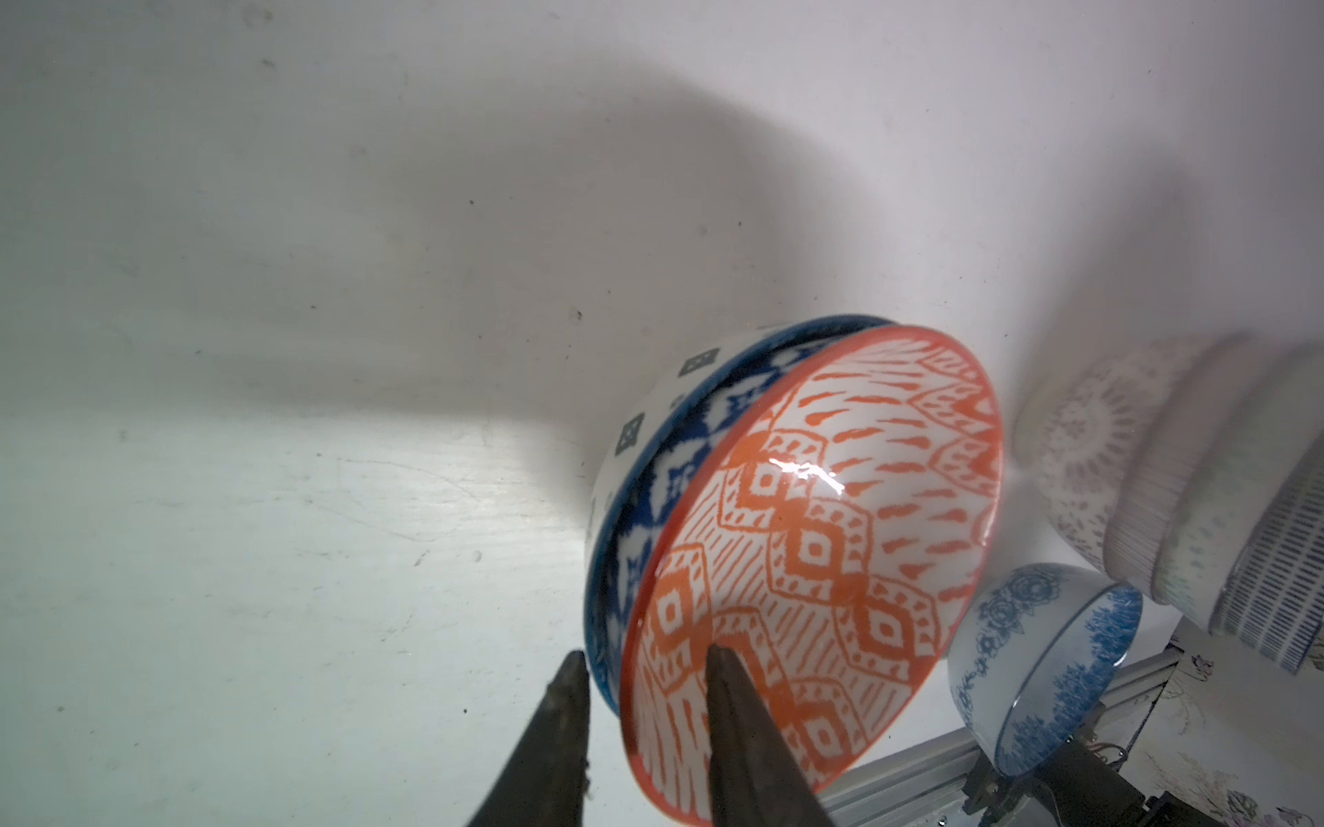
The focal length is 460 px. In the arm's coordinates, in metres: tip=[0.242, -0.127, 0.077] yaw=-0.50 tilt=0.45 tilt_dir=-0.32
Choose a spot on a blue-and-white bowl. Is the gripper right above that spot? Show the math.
Blue-and-white bowl: at (678, 426)
Where the gripper would land: (566, 499)
Error right in the picture ≈ 0.009 m
Error up in the picture ≈ 0.047 m
Picture right, in the arm's axes = (cos(yaw), sin(yaw)) = (cos(-0.50), sin(-0.50)) = (0.878, -0.479)
Picture up, in the arm's axes = (-sin(yaw), cos(yaw)) = (0.479, 0.878)
Move = error right × picture right + error up × picture up = 0.009 × (0.878, -0.479) + 0.047 × (0.479, 0.878) = (0.030, 0.037) m
Target = tip + move = (0.242, -0.127) + (0.030, 0.037) = (0.272, -0.090) m
Length of the move = √(0.030² + 0.037²) = 0.048 m
Lined up (within 0.02 m)? 0.048 ≥ 0.02, so no
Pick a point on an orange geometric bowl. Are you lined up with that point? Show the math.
Orange geometric bowl: at (816, 564)
Where the gripper would land: (566, 499)
Error right in the picture ≈ 0.072 m
Error up in the picture ≈ -0.020 m
Picture right, in the arm's axes = (cos(yaw), sin(yaw)) = (cos(-0.50), sin(-0.50)) = (0.878, -0.479)
Picture up, in the arm's axes = (-sin(yaw), cos(yaw)) = (0.479, 0.878)
Move = error right × picture right + error up × picture up = 0.072 × (0.878, -0.479) + (-0.020) × (0.479, 0.878) = (0.054, -0.052) m
Target = tip + move = (0.242, -0.127) + (0.054, -0.052) = (0.296, -0.179) m
Length of the move = √(0.054² + (-0.052)²) = 0.075 m
Lined up (within 0.02 m)? 0.075 ≥ 0.02, so no
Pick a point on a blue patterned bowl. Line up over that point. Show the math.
Blue patterned bowl: at (1045, 632)
Where the gripper would land: (566, 499)
Error right in the picture ≈ 0.211 m
Error up in the picture ≈ -0.094 m
Picture right, in the arm's axes = (cos(yaw), sin(yaw)) = (cos(-0.50), sin(-0.50)) = (0.878, -0.479)
Picture up, in the arm's axes = (-sin(yaw), cos(yaw)) = (0.479, 0.878)
Move = error right × picture right + error up × picture up = 0.211 × (0.878, -0.479) + (-0.094) × (0.479, 0.878) = (0.140, -0.184) m
Target = tip + move = (0.242, -0.127) + (0.140, -0.184) = (0.382, -0.311) m
Length of the move = √(0.140² + (-0.184)²) = 0.231 m
Already lined up (within 0.02 m)? 0.231 ≥ 0.02, so no
